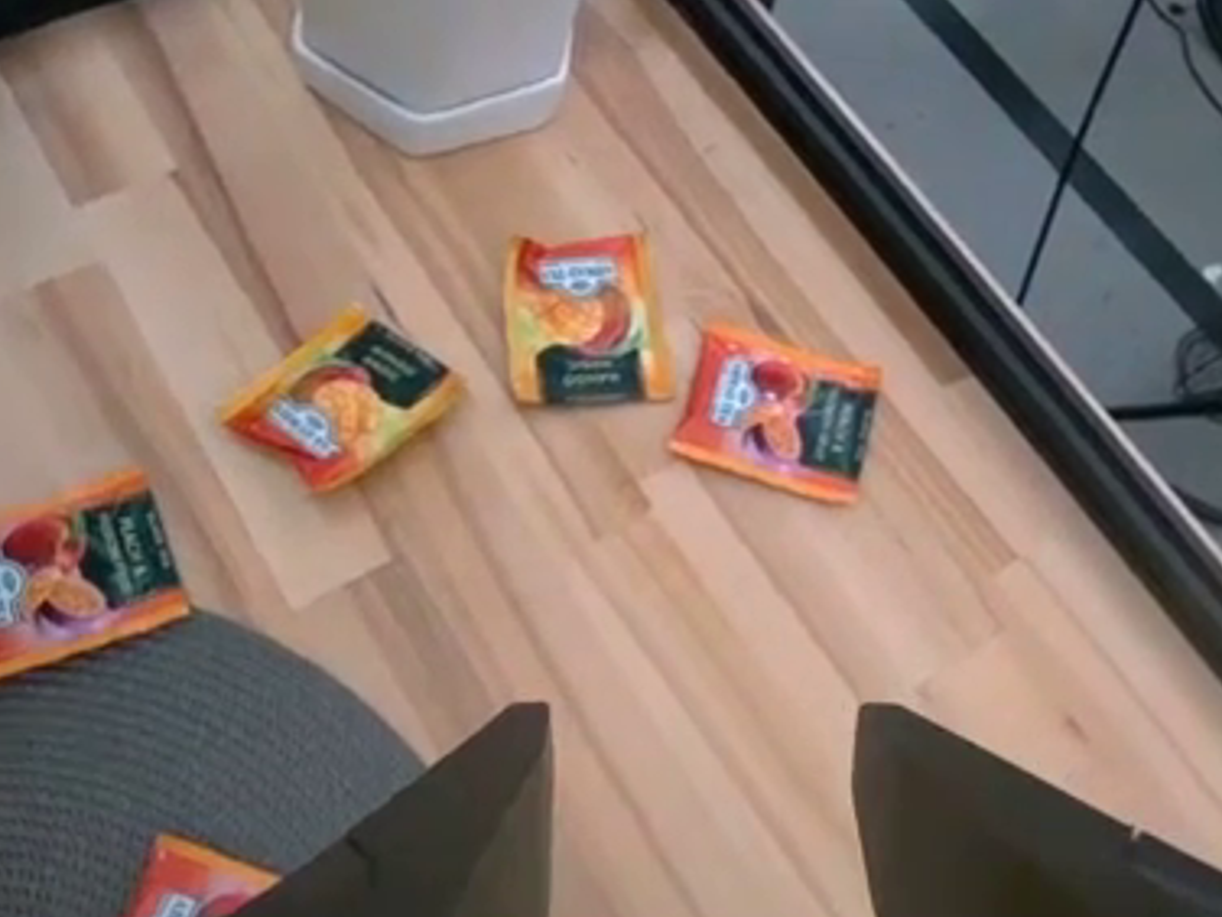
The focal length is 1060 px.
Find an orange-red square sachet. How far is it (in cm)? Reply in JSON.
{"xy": [778, 414], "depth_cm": 42.8}
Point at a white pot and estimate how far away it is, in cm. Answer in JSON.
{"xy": [433, 53], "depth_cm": 41.8}
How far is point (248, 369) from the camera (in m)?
0.418
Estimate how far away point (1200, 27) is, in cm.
173.5
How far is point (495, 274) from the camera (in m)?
0.446
